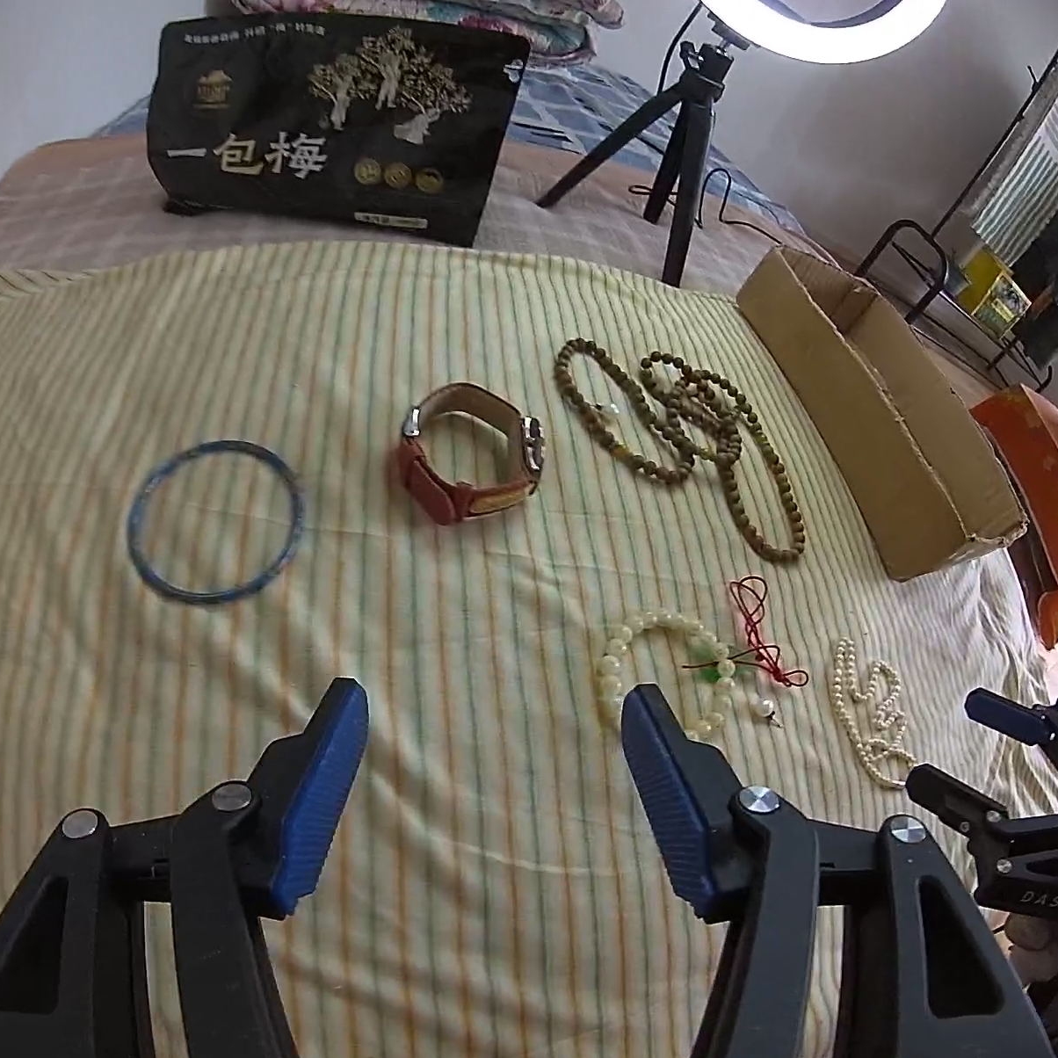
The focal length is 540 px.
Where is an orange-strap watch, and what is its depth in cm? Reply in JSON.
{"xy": [445, 502], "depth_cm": 19.8}
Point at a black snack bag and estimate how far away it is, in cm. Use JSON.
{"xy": [373, 120], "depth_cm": 24.0}
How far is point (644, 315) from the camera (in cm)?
31.5
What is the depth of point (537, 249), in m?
0.332
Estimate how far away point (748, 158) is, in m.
1.323
